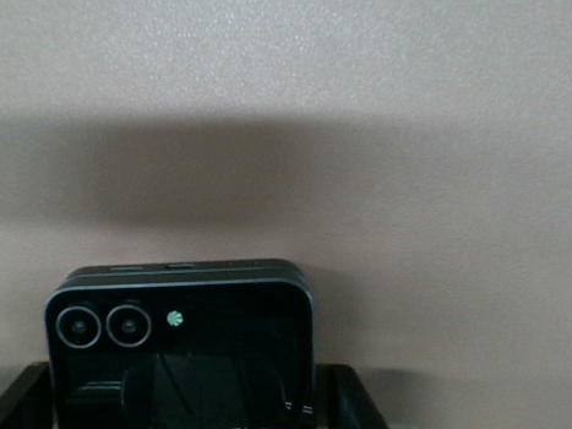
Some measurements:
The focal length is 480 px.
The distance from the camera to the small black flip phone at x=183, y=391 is 5.1 inches.
